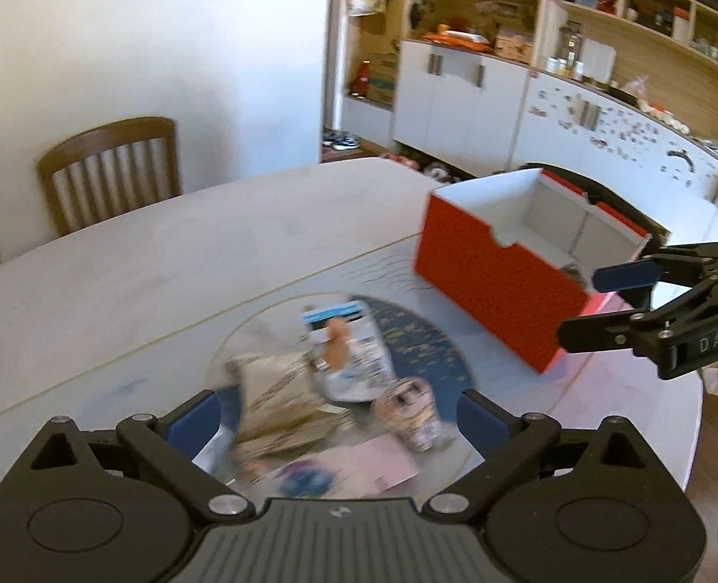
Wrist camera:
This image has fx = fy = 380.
Prompt: What distance is pixel (544, 46) from the camera at?
Response: Looks like 5.2ft.

Prompt: Where along the depth axis is pixel (80, 427), counting from the camera?
Response: It's 0.8ft away.

Prompt: Looking from the camera, how much further away is pixel (382, 64) than pixel (283, 180)?
Response: Close to 6.0ft.

